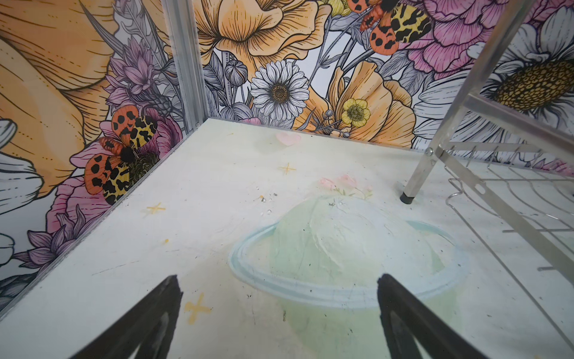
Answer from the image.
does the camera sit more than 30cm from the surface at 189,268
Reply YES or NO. NO
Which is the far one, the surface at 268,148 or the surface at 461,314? The surface at 268,148
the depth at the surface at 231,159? Around 34.7cm
